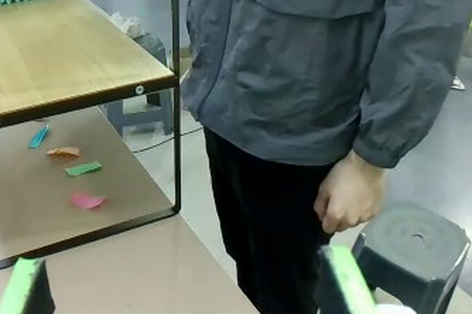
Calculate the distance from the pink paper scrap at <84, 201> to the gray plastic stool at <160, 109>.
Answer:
190.1 cm.
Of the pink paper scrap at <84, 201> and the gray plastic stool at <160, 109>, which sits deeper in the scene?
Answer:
The gray plastic stool.
